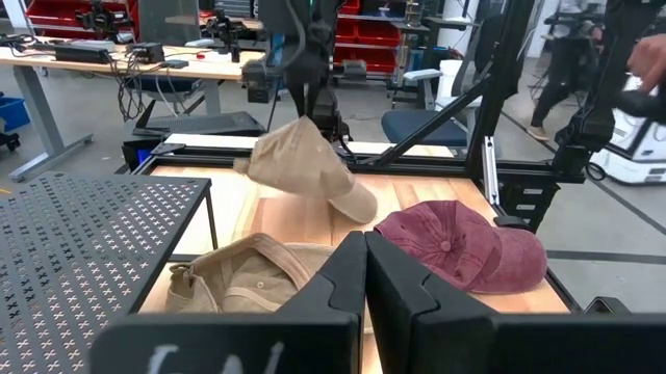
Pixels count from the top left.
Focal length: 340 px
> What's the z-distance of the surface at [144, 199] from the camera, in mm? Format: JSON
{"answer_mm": 404}
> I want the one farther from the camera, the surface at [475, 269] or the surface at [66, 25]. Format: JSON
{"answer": "surface at [66, 25]"}
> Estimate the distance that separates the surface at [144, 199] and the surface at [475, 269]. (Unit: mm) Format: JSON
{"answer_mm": 442}
